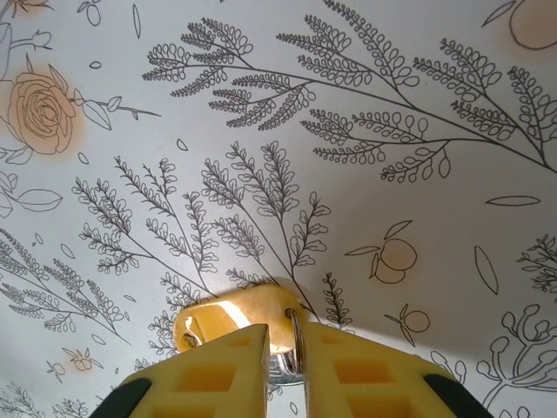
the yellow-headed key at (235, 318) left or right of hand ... Left.
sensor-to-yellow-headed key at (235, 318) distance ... 11 centimeters.
